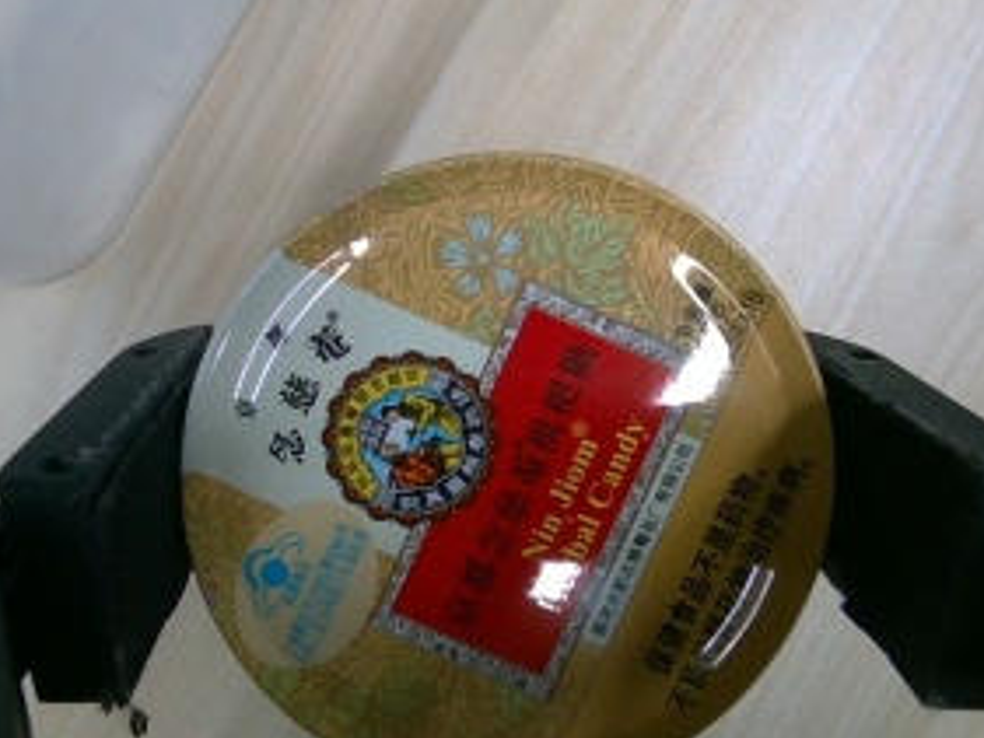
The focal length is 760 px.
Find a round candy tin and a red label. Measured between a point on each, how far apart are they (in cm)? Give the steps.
Round candy tin: at (509, 452), depth ≈ 7.7 cm
Red label: at (492, 585), depth ≈ 7.8 cm
Difference across the image ≈ 1.4 cm
Depth difference = 7.8 − 7.7 = 0.1 cm
Distance = √(difference across the image² + depth difference²) = √(1.4² + 0.1²) = 1.4 cm
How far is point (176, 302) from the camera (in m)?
0.170
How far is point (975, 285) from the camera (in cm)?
16.8
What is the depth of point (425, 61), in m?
0.169
